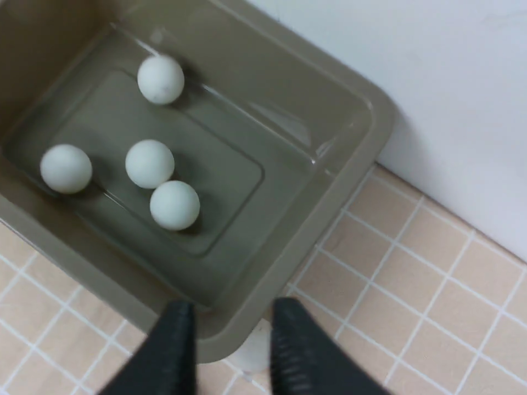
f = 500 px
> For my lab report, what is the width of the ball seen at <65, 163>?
1.6 in
